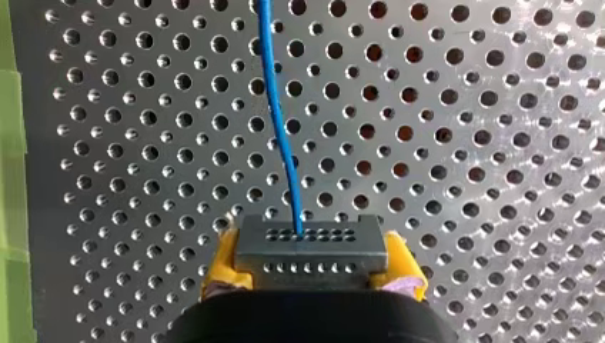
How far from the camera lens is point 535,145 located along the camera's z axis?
0.743ft

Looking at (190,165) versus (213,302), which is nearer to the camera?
(213,302)

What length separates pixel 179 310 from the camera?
26.9 cm

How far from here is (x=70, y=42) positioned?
0.761ft

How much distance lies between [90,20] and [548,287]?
0.292 metres

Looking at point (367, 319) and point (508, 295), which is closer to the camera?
point (367, 319)

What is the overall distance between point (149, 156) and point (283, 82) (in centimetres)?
8.9

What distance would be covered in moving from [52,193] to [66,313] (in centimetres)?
8.0

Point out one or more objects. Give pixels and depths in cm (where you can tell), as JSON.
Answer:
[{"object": "table", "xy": [500, 107], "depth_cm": 22.3}, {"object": "connector", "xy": [310, 246], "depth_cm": 11.6}, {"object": "cable", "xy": [281, 143]}]

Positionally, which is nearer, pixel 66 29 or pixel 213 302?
pixel 213 302

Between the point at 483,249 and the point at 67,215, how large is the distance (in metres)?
0.243

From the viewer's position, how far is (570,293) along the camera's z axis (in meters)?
0.247

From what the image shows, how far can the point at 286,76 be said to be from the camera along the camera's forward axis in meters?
0.227

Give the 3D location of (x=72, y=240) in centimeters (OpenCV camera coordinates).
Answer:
(-14.1, 3.5, 26.2)

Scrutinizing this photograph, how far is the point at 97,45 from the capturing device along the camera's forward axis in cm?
23.0

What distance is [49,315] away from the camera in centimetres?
27.7

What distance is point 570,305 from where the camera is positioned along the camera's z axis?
0.248 metres

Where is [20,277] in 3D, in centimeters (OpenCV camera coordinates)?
(-17.9, 5.9, 27.1)
